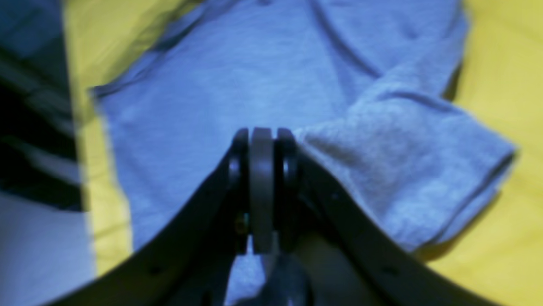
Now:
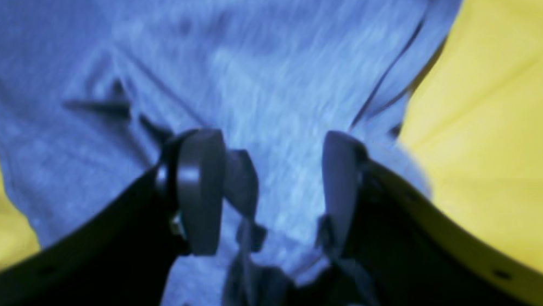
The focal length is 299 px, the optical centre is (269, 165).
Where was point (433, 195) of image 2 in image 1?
out of view
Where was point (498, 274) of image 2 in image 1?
on the gripper
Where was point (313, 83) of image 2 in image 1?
hidden
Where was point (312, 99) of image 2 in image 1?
hidden
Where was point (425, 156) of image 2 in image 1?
hidden
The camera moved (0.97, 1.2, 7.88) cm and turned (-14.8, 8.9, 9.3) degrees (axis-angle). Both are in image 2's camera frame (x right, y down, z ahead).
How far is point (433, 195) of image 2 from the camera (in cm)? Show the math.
In image 1: out of view, so can't triangulate
Depth ≈ 16.0 cm
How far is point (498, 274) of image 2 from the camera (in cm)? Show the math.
In image 1: it moves with the camera, so can't triangulate
Depth ≈ 5.3 cm
